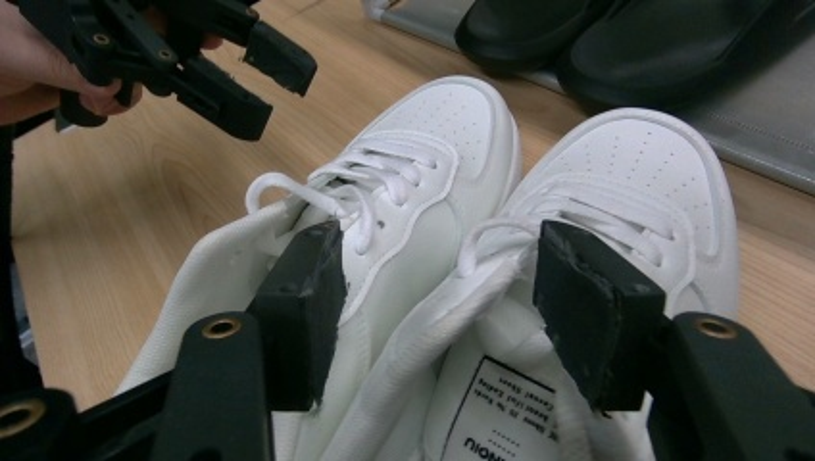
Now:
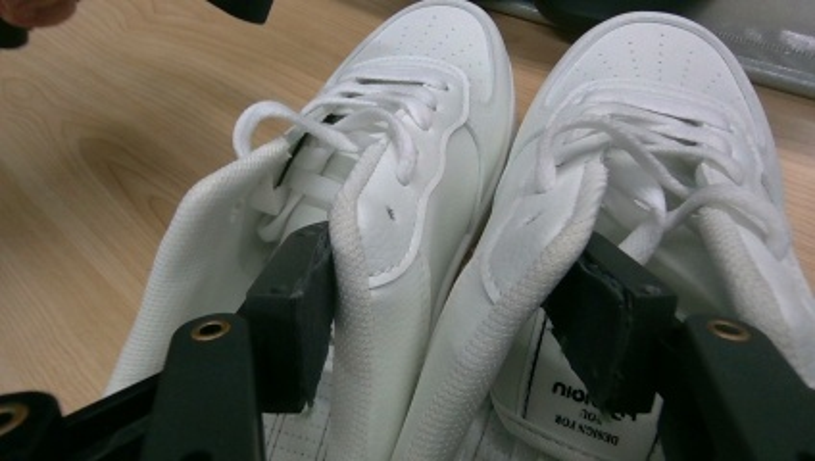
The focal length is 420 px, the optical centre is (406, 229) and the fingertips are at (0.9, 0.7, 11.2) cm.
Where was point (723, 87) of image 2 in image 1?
[692, 192]
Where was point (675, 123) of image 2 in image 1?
[619, 225]
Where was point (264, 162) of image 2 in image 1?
[262, 221]
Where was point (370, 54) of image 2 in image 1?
[385, 125]
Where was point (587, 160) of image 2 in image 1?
[510, 254]
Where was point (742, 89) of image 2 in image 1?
[714, 194]
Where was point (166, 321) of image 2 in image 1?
[175, 333]
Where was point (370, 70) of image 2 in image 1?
[377, 142]
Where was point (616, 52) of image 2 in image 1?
[600, 146]
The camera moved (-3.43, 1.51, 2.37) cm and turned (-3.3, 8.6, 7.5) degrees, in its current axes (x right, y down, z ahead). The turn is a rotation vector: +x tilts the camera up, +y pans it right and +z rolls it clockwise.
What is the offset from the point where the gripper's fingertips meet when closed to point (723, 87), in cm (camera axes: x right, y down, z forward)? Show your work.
In image 1: (692, 192)
Lens distortion: small
With the camera's turn undone = (692, 192) rotated by (3.3, -8.6, -7.5) degrees = (602, 141)
Parallax in x = 602 - 723 = -121 px
Pixels from centre = 602 - 406 = 196 px
Depth = (focal length · move right - pixels from centre · move ahead) / parallax = (420 · (-3.43) - 196 · 2.37) / (-121) = (-1440.6 - 464.52) / (-121) = -1905.12 / (-121) = 15.7 cm
Right of the camera ≈ 12.0 cm
Down from the camera ≈ -5.4 cm
From the fingertips = (right, down, depth) - fingertips = (12.0, -5.4, 15.7) - (0.9, 0.7, 11.2) = (11.1, -6.1, 4.5) cm
Between the fingers? no
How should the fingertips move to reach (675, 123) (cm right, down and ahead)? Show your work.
In image 1: (619, 225)
Lens distortion: small
With the camera's turn undone = (619, 225) rotated by (3.3, -8.6, -7.5) degrees = (542, 180)
Parallax in x = 542 - 675 = -133 px
Pixels from centre = 542 - 406 = 136 px
Depth = (focal length · move right - pixels from centre · move ahead) / parallax = (420 · (-3.43) - 136 · 2.37) / (-133) = (-1440.6 - 322.32) / (-133) = -1762.92 / (-133) = 13.3 cm
Right of the camera ≈ 8.7 cm
Down from the camera ≈ -3.4 cm
From the fingertips = (right, down, depth) - fingertips = (8.7, -3.4, 13.3) - (0.9, 0.7, 11.2) = (7.8, -4.1, 2.1) cm
Between the fingers? no
